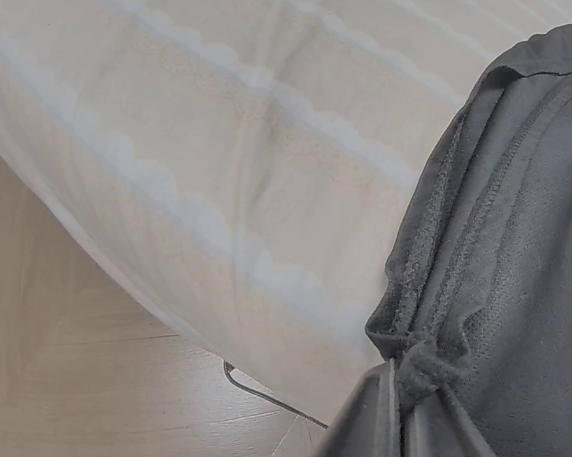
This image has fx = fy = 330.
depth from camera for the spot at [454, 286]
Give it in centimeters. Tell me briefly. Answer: Approximately 12.2 centimetres.
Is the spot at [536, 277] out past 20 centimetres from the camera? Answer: No
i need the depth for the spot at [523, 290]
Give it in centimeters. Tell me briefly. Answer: Around 12.5 centimetres.
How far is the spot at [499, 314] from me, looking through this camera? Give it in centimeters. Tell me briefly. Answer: Close to 12.1 centimetres.
